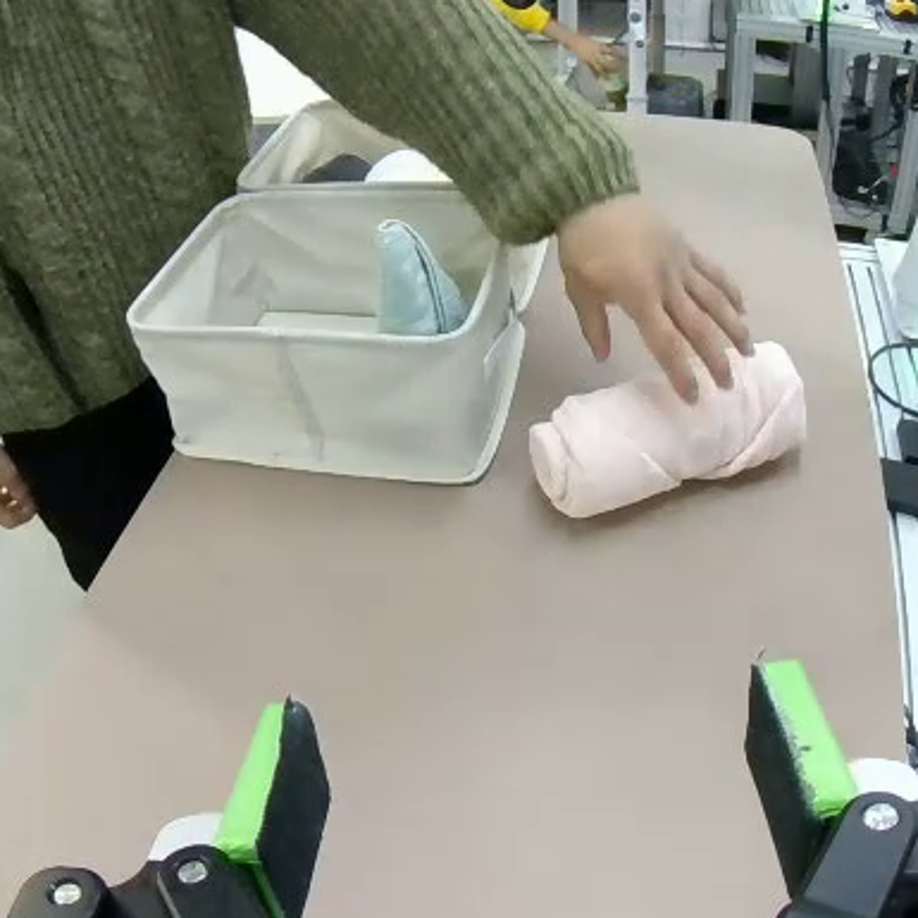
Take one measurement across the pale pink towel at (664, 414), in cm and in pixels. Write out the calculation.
Actual span: about 7.9 cm
Endpoints: (654, 377), (683, 480)
Span in the image = sqrt((683 - 654)^2 + (480 - 377)^2) = 107 px
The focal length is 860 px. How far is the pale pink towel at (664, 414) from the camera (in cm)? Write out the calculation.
Depth = focal length * actual span / span in the image = 860 * 7.9 / 107 = 63.5 cm
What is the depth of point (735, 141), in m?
1.079
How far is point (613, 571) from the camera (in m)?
0.604
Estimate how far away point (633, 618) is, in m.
0.575
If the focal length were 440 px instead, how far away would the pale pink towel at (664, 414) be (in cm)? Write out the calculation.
Depth = focal length * actual span / span in the image = 440 * 7.9 / 107 = 32.5 cm
